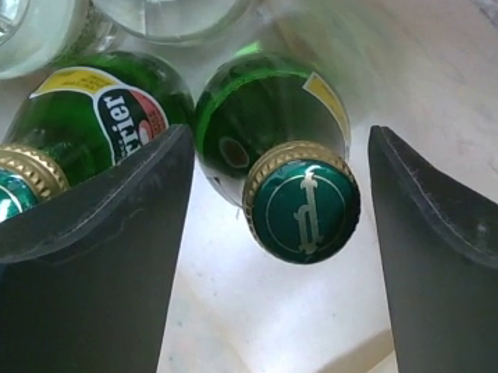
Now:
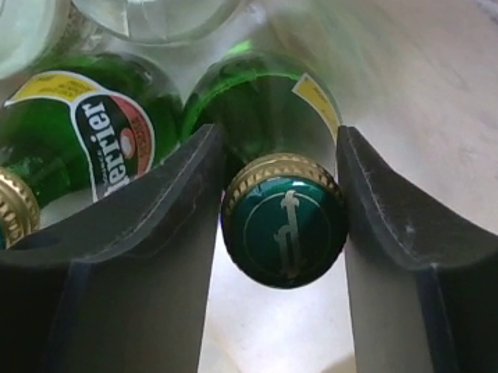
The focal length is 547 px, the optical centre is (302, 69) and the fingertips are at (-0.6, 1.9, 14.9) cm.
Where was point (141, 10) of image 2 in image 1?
[158, 9]
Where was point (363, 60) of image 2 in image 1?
[366, 58]
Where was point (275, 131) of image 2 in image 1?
[286, 124]
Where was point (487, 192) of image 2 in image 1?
[483, 180]
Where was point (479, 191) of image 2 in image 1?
[475, 179]
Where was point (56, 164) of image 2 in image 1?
[81, 150]
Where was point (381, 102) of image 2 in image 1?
[383, 99]
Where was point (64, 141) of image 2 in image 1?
[88, 129]
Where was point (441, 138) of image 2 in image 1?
[441, 132]
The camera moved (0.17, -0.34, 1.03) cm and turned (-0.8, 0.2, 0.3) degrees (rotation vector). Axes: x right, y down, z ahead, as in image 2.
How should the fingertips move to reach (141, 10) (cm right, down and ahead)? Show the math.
Match in image 1: (158, 9)
Lens distortion: small, but the parallax is too slight for a reliable depth
Depth: about 17.0 cm
Right of the camera = (x - centre x) * depth / focal length = (141 - 302) * 17.0 / 547 = -5.0 cm
Down from the camera = (y - centre y) * depth / focal length = (10 - 69) * 17.0 / 547 = -1.8 cm
Offset = (right, down, depth) - fingertips = (-5.0, -1.8, 17.0) - (-0.6, 1.9, 14.9) = (-4.4, -3.7, 2.1) cm
Between the fingers? no
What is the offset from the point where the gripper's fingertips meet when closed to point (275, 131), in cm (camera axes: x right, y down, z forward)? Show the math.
Match in image 1: (286, 124)
Lens distortion: small
Without the rotation = (286, 124) rotated by (0.8, -0.2, -0.3) degrees = (284, 116)
Disparity in y = 116 - 131 = -15 px
Pixels from centre = 116 - 69 = 47 px
Depth = (focal length * move down - pixels from centre * move ahead) / disparity = (547 * (-0.34) - 47 * 1.03) / (-15) = (-185.98 - 48.41) / (-15) = -234.39 / (-15) = 15.6 cm
Right of the camera = (x - centre x) * depth / focal length = (275 - 302) * 15.6 / 547 = -0.8 cm
Down from the camera = (y - centre y) * depth / focal length = (131 - 69) * 15.6 / 547 = 1.8 cm
Offset = (right, down, depth) - fingertips = (-0.8, 1.8, 15.6) - (-0.6, 1.9, 14.9) = (-0.2, -0.1, 0.7) cm
Between the fingers? maybe
